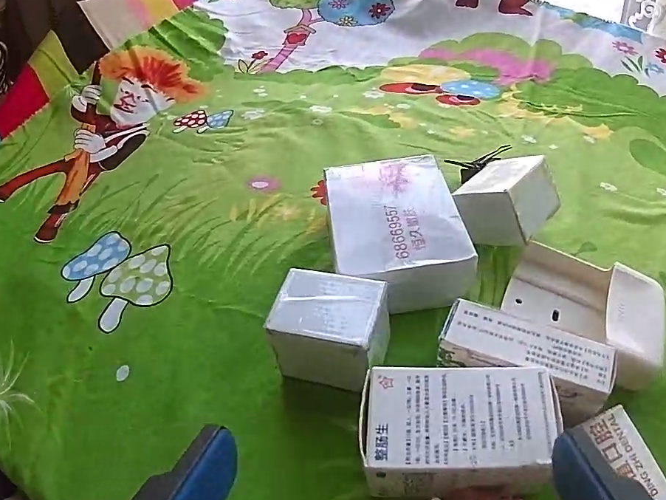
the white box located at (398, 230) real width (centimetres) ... 6.4
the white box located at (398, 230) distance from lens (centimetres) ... 21.6
